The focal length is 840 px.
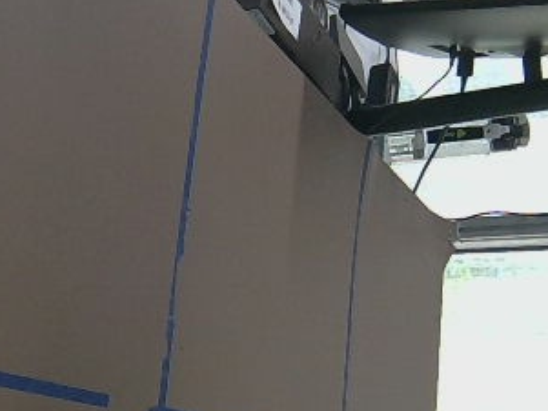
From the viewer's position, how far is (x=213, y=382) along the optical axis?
0.74 m

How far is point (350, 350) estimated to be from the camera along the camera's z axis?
3.386 feet

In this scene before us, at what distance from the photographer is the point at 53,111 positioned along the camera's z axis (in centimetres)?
57.2

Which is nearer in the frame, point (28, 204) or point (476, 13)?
point (28, 204)

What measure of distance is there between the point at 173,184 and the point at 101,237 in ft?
0.36

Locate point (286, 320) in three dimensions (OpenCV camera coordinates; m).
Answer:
(0.013, 0.120, 0.881)

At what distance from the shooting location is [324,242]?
0.98 metres

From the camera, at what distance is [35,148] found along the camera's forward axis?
1.812 feet

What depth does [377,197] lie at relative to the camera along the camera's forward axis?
3.738 ft

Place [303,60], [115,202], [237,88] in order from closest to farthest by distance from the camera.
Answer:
1. [115,202]
2. [237,88]
3. [303,60]

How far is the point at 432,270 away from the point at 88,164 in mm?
843

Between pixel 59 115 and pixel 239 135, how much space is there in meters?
0.26

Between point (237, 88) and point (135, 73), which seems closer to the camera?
point (135, 73)

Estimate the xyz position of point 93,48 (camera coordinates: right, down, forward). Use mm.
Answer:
(-131, -115, 617)

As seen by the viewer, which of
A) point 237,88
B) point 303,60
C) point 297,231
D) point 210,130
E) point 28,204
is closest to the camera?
point 28,204

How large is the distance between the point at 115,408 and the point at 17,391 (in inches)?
4.24

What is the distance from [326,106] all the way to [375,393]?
380 millimetres

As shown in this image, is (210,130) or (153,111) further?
(210,130)

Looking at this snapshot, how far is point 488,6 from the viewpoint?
3.134ft

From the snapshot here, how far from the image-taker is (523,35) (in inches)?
40.08

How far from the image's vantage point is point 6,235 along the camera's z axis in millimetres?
522

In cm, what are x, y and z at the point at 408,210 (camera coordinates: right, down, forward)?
(19.0, 0.8, 125.2)

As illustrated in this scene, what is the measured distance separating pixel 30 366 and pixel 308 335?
441 mm
